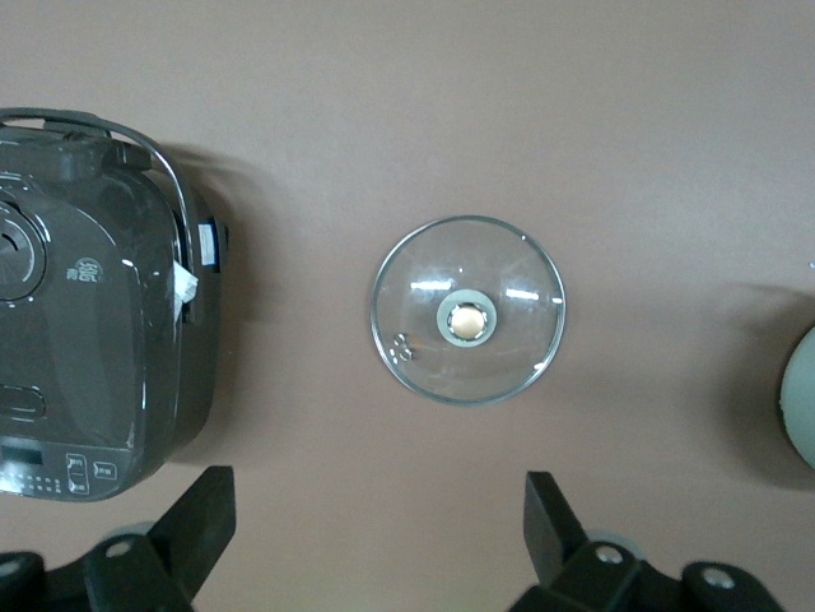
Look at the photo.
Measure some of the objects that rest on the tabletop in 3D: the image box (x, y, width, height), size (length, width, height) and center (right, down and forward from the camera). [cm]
1. glass pot lid: [371, 215, 194, 190], [23.6, 23.2, 4.2], [7.4, 1.2, 59.9] cm

